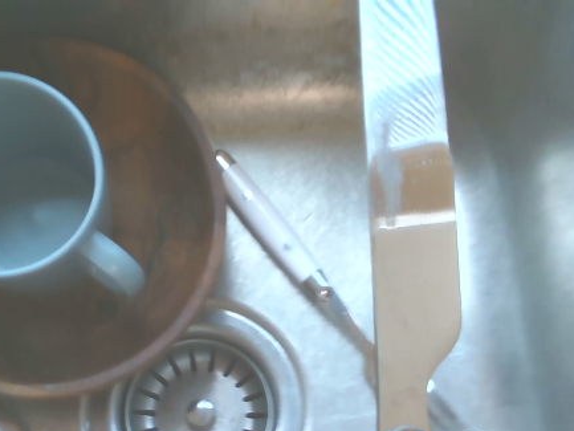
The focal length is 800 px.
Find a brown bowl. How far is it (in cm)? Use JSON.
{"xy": [73, 341], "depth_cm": 40.4}
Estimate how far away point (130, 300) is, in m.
0.412
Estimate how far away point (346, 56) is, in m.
0.436
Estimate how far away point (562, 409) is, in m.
0.379
